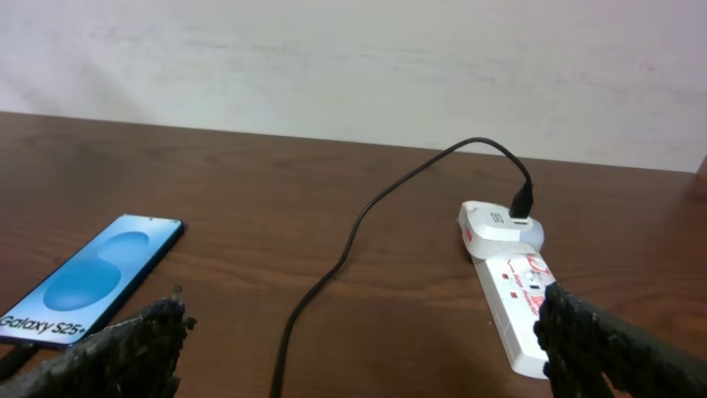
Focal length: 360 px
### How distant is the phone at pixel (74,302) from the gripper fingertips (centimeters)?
about 29.3 centimeters

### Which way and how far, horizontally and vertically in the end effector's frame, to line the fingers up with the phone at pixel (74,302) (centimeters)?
left by 22.1 centimeters; down by 12.2 centimeters

